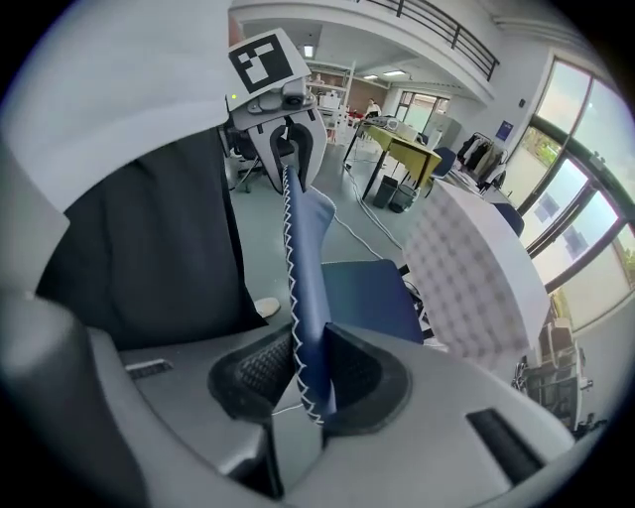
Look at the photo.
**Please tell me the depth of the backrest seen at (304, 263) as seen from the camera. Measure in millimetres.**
120 mm

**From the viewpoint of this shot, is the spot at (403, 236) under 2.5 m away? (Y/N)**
Y

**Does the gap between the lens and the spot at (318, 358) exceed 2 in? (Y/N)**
Y

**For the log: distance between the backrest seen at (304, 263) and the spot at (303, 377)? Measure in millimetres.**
82 mm

